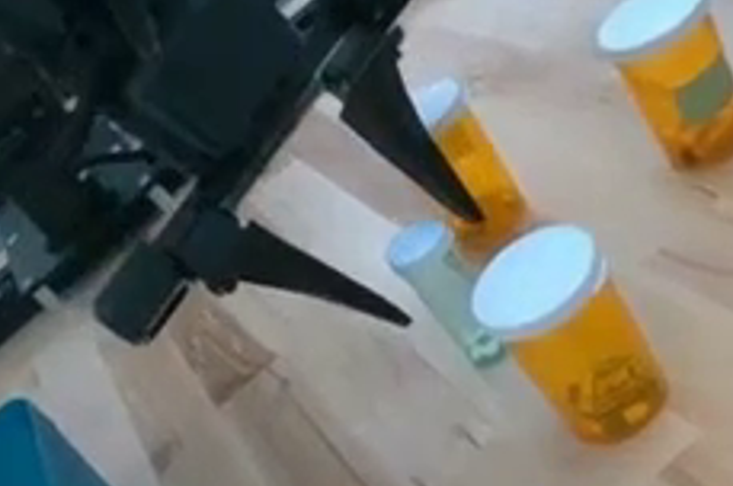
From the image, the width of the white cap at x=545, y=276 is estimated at 43 millimetres.
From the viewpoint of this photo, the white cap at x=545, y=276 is 334 millimetres away.
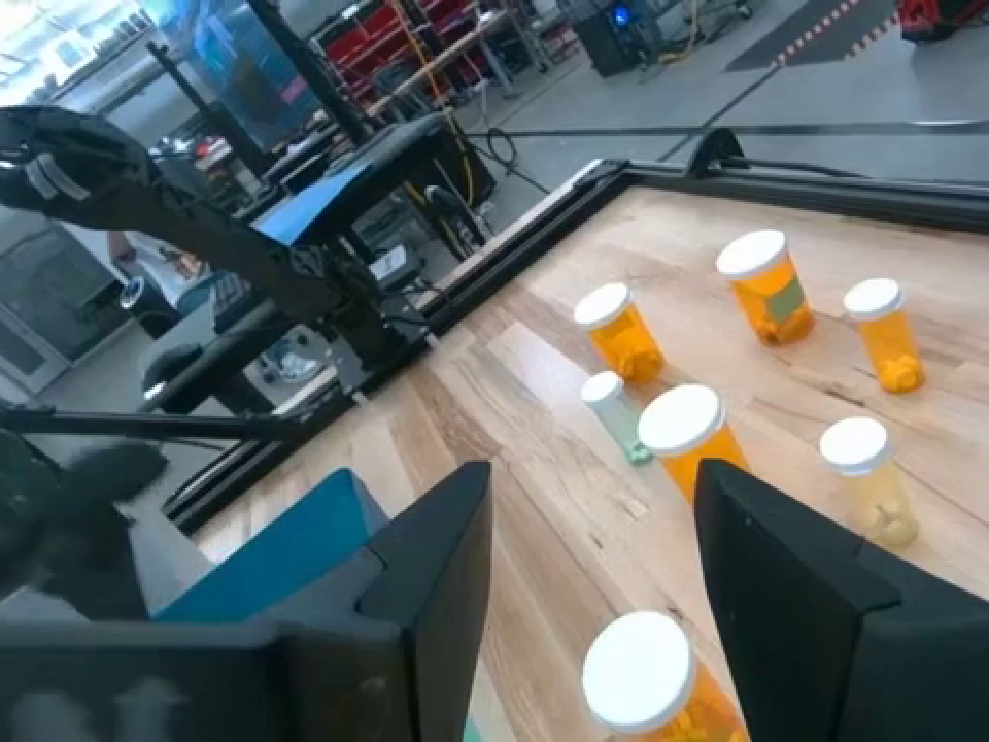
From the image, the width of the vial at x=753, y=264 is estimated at 37 millimetres.
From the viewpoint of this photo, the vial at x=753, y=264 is 416 millimetres away.
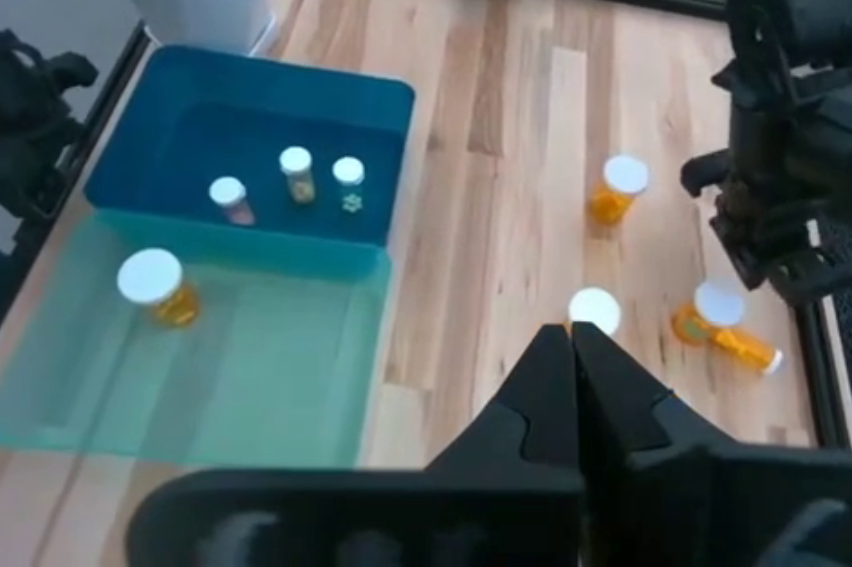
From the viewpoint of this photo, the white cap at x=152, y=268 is 463 millimetres away.
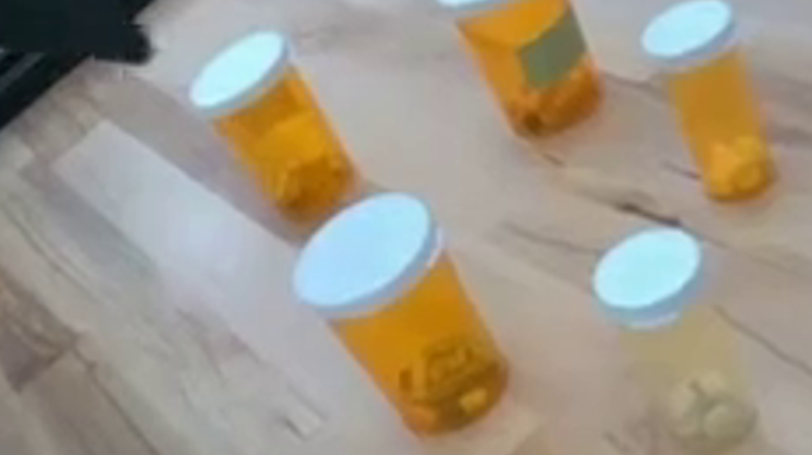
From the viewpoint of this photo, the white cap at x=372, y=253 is 334 millimetres away.
